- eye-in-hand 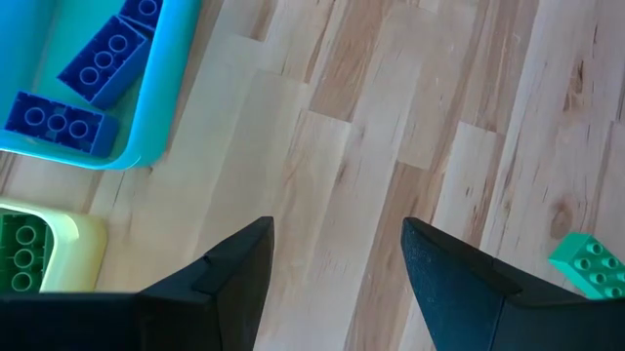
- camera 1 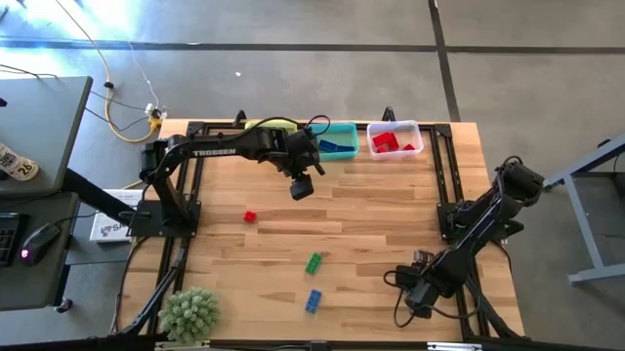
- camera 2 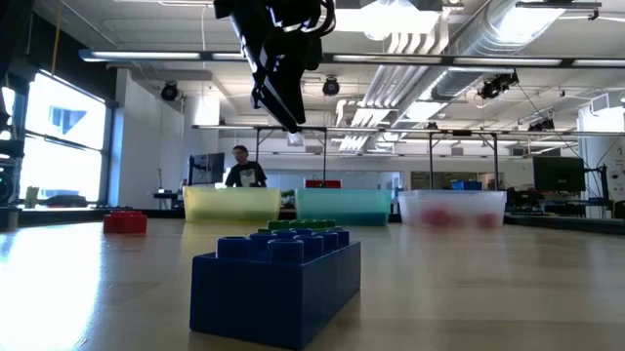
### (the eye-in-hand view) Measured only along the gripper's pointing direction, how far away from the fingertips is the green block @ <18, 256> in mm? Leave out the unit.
89

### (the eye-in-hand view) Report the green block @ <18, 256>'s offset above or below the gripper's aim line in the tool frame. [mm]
70 down

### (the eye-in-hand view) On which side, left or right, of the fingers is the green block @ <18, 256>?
left

